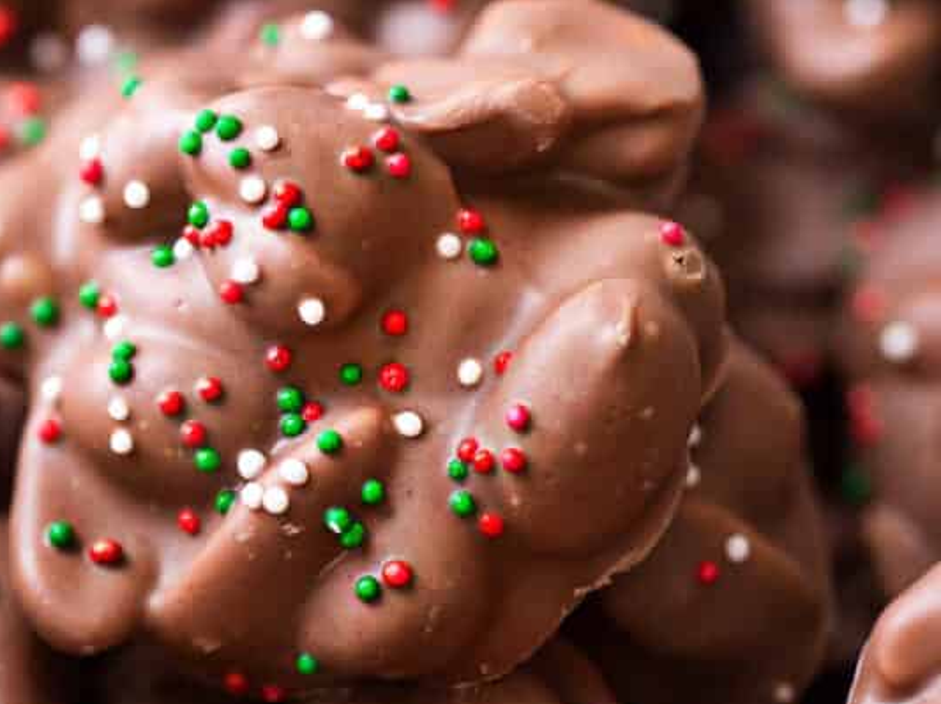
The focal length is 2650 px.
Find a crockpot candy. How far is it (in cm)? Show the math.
Position in the image: (348, 353)
Opposite edges: (15, 496), (677, 226)
Apparent size = √((677 - 15)² + (496 - 226)²) = 715 px
True size ≈ 4.3 cm
Distance = focal length × true size / apparent size = 2650 × 4.3 / 715 = 15.9 cm
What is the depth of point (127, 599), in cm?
16.1
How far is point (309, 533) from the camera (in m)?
0.157
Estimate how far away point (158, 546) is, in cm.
16.2
